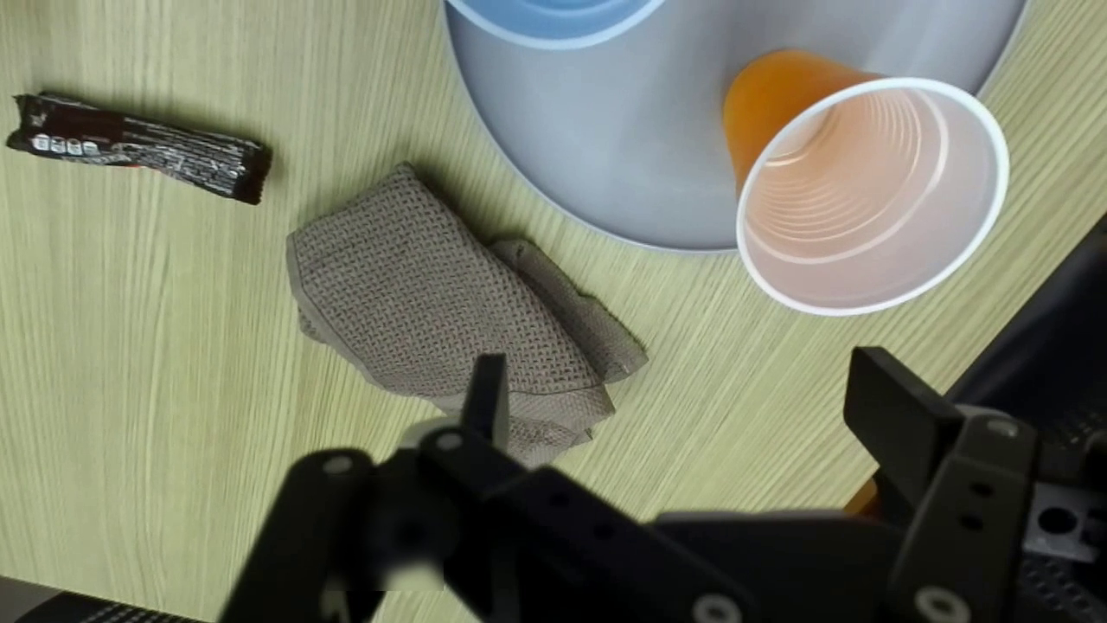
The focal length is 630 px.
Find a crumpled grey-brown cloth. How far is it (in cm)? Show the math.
Position in the image: (442, 295)
Edges: (309, 222), (611, 415)
Size in the image = √((611 - 309)² + (415 - 222)²) = 358 px
Real size ≈ 20.3 cm
Distance = focal length · real size / size in the image = 630 · 20.3 / 358 = 35.7 cm
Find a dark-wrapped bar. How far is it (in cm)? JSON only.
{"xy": [143, 148], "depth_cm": 32.4}
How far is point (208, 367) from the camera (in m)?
0.439
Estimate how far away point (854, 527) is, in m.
0.091
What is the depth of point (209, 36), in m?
0.322
